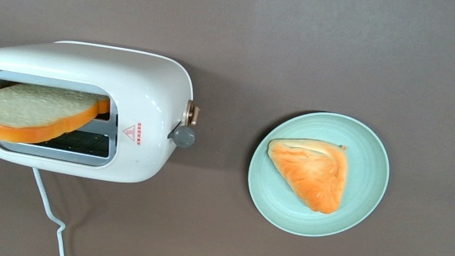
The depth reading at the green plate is 19.9 inches.
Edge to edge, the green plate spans 7.8 inches.
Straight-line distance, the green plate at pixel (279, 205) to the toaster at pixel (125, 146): 11.0 inches.
